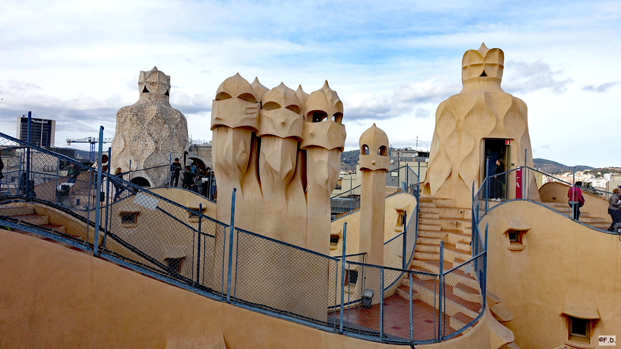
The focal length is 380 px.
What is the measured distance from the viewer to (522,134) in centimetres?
1600

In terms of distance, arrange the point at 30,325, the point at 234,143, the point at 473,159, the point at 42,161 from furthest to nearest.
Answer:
the point at 473,159 → the point at 234,143 → the point at 42,161 → the point at 30,325

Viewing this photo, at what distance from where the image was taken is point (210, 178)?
15484 mm

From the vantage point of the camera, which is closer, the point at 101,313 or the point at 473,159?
the point at 101,313

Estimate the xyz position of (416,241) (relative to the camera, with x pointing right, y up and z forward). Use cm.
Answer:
(360, -226, 1292)

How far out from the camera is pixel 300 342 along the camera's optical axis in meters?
6.45

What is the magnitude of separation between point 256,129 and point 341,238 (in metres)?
10.9

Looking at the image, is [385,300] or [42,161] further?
[385,300]

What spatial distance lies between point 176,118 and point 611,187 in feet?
90.6

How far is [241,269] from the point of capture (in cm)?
811

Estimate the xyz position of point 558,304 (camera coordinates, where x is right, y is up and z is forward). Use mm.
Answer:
(7965, -4195, 12289)

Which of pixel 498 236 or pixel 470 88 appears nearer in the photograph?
pixel 498 236

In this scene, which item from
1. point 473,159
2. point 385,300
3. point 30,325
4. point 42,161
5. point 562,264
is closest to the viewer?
point 30,325

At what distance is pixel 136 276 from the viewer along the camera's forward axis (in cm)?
573

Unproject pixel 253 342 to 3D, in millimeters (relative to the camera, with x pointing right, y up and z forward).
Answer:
(-925, -2746, 6238)

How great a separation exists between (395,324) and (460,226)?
6.84 m

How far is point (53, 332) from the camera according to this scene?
5336 millimetres

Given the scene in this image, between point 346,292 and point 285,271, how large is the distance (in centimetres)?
592

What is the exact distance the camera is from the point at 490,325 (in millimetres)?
8266

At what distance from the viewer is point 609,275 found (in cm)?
1148

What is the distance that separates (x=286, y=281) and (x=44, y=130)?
23.6 meters

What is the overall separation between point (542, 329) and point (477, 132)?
7.67m

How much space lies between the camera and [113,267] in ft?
18.6
